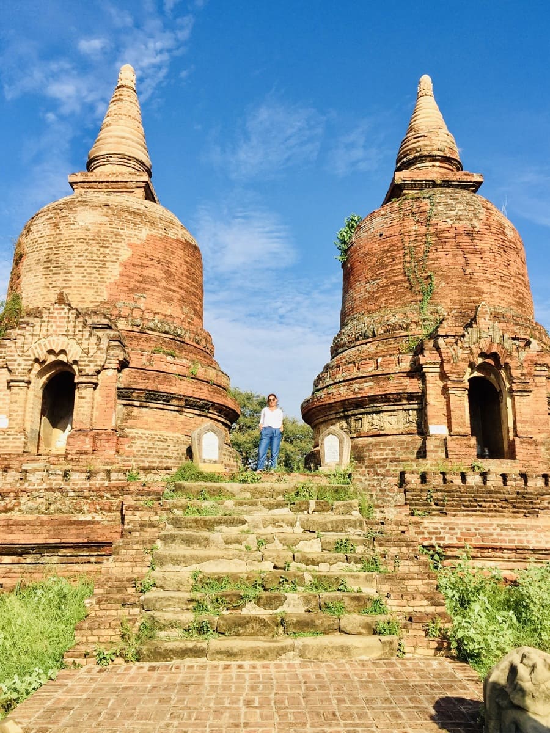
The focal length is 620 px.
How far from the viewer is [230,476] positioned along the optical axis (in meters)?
9.64

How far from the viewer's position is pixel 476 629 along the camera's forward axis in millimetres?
6156

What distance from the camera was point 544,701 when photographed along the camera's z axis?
149 inches

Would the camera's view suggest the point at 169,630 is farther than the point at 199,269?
No

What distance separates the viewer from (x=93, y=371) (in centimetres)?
1173

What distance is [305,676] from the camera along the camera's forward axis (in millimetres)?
5539

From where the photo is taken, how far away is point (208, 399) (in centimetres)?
1381

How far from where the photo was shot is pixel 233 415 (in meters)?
15.1

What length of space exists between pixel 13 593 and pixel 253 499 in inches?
125

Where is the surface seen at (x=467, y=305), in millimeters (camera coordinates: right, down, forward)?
(4242, -1356, 13625)

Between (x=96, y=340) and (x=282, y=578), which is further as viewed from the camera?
(x=96, y=340)

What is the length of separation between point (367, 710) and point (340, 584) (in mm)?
2081

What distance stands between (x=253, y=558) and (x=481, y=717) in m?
3.19

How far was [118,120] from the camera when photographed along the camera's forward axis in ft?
58.3

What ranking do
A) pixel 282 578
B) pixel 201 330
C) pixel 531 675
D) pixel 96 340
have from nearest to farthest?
pixel 531 675 → pixel 282 578 → pixel 96 340 → pixel 201 330

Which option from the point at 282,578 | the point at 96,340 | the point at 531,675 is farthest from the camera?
the point at 96,340

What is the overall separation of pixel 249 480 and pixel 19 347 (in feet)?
18.0

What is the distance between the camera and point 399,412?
12867 millimetres

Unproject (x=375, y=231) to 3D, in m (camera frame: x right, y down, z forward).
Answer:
(2.50, -3.35, 15.34)

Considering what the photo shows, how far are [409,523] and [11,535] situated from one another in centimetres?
536

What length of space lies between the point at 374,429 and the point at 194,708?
8.84 metres

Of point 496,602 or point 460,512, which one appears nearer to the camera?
point 496,602

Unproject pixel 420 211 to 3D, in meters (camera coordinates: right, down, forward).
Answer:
(3.49, -3.71, 14.77)
